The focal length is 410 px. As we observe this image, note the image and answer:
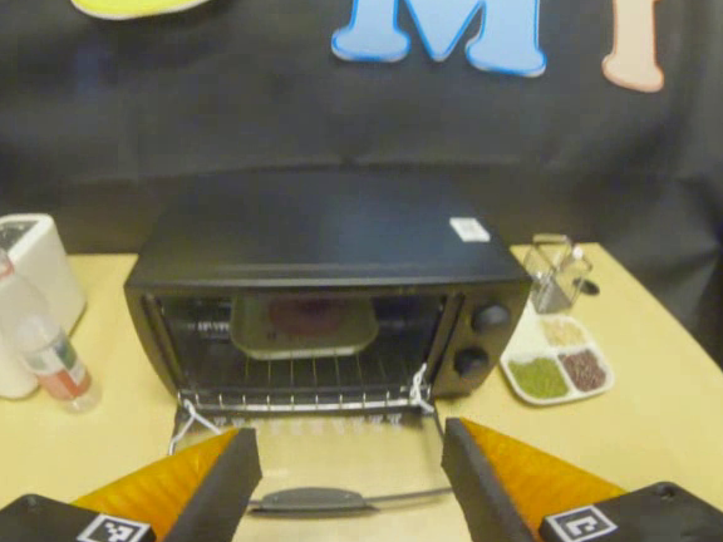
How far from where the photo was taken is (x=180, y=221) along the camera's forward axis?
0.35 m

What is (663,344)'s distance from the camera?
48.6 centimetres

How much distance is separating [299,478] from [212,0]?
65.1 cm

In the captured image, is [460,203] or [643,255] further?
[643,255]

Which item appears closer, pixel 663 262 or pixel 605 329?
pixel 605 329

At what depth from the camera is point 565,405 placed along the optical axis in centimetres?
40.4

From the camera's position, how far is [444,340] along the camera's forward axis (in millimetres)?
358

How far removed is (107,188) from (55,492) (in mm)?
512

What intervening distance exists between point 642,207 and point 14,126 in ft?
4.07

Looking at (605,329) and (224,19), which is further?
(605,329)

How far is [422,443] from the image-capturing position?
0.37m

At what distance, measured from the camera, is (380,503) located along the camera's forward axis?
30.6 cm

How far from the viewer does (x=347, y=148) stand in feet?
1.90

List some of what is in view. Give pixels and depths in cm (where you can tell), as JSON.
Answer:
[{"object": "small glass jar", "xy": [555, 270]}, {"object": "plastic bottle", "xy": [38, 345], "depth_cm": 28.6}, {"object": "pale plate", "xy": [304, 326]}, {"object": "black electric oven", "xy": [328, 233], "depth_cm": 34.9}]

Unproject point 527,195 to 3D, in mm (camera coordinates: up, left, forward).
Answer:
(154, -305, 677)

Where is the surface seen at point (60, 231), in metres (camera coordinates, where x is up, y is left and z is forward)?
(0.074, 0.537, 0.569)

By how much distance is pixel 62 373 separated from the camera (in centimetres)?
31.3

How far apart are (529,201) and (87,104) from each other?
0.77m
